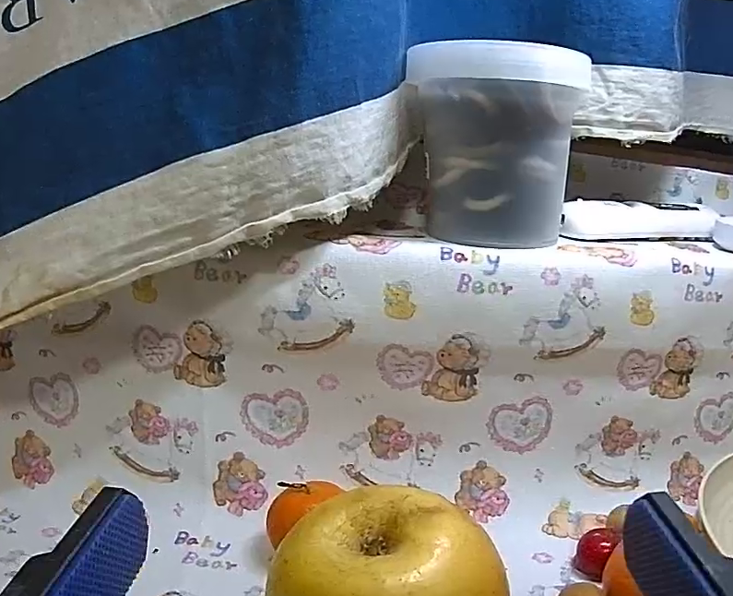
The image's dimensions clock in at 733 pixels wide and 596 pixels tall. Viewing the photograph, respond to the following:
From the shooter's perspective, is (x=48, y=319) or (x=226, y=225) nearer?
(x=226, y=225)

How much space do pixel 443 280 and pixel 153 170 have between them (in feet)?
0.481

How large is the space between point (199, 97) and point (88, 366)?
0.157m

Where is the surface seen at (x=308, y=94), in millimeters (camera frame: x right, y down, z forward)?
(-26, -90, 238)

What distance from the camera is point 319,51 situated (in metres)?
0.235

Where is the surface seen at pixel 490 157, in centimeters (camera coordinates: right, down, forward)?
(6.3, -7.2, 27.8)

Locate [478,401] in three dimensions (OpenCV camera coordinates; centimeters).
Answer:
(5.9, 5.4, 29.1)

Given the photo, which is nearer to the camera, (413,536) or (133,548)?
(133,548)

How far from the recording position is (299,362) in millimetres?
286

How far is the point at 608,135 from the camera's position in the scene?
1.031 ft

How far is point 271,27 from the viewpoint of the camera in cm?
22.9

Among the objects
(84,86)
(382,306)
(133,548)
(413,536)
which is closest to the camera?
(133,548)

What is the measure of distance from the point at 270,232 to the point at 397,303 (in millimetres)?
71

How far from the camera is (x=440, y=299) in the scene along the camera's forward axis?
27.7 cm

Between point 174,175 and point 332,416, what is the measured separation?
0.479 ft

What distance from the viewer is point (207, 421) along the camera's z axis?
11.44 inches

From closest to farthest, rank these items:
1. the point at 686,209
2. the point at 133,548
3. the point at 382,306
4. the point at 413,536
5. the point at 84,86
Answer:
the point at 133,548, the point at 413,536, the point at 84,86, the point at 382,306, the point at 686,209

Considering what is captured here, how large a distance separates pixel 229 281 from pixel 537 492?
200 millimetres

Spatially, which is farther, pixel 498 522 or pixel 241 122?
pixel 498 522

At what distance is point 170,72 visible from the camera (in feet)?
0.747

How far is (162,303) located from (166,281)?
0.012 metres

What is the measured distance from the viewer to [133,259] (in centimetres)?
23.5

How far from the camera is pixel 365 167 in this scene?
0.272 meters
